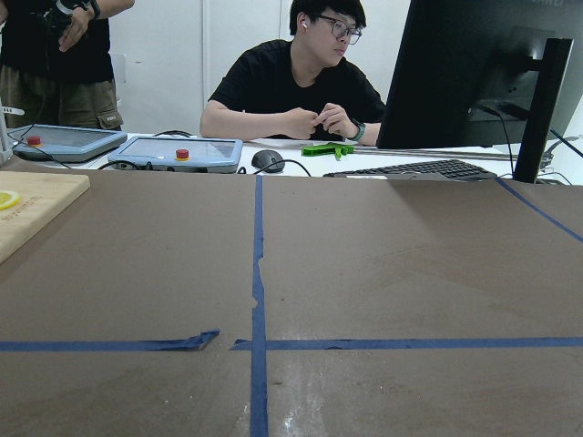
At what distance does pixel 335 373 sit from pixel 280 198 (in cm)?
33.2

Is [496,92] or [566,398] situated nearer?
[566,398]

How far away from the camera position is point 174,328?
1.057 feet

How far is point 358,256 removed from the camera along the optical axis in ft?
1.464

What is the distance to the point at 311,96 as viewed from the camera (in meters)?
1.267

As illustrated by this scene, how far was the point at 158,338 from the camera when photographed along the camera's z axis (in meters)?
0.311

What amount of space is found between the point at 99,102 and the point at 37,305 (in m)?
1.420

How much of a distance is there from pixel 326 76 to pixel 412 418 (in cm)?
114.1

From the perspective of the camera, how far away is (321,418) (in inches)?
10.03

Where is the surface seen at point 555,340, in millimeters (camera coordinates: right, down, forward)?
(210, 99, 336)

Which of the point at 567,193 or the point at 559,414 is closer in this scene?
the point at 559,414

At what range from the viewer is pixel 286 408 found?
0.260 metres

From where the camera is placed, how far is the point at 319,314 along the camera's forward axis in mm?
349

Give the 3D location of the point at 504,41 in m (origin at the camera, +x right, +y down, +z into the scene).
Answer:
(0.359, -0.299, 0.713)

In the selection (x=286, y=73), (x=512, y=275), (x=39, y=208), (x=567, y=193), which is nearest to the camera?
(x=512, y=275)

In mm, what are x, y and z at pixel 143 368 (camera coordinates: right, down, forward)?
(-100, 102, 283)

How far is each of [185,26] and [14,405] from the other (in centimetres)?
238.2

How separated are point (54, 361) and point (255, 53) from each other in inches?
44.48

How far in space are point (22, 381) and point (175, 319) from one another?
0.106 m

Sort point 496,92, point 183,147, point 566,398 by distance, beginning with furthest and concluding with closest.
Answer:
point 183,147 > point 496,92 > point 566,398

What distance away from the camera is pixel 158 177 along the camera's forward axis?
635 millimetres

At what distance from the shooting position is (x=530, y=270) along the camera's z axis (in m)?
0.439

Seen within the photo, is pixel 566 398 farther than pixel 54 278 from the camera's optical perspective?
No
